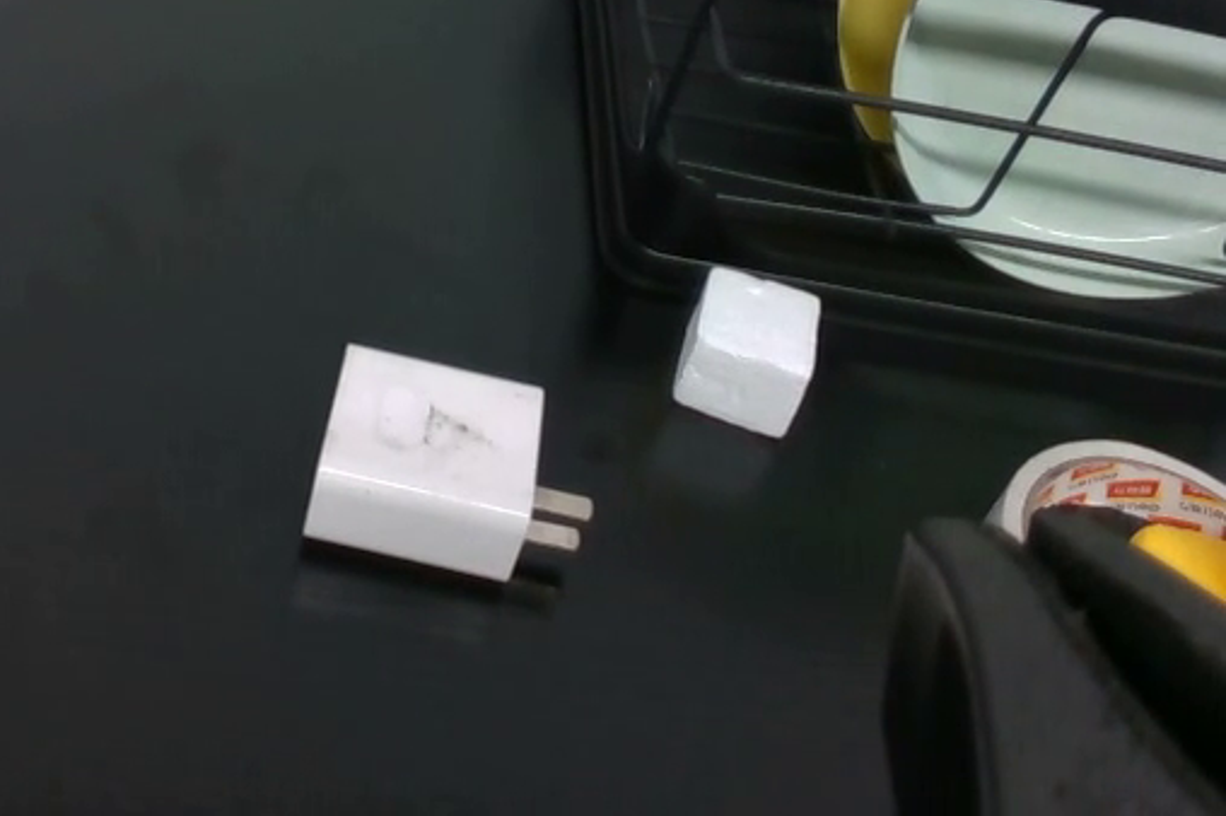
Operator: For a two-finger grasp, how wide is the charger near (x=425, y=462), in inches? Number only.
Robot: 3
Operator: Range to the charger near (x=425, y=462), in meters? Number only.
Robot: 0.36
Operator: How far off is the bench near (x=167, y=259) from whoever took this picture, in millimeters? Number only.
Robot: 441
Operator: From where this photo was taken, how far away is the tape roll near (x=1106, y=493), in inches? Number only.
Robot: 17
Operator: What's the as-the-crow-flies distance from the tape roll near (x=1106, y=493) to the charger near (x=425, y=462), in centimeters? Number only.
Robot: 21
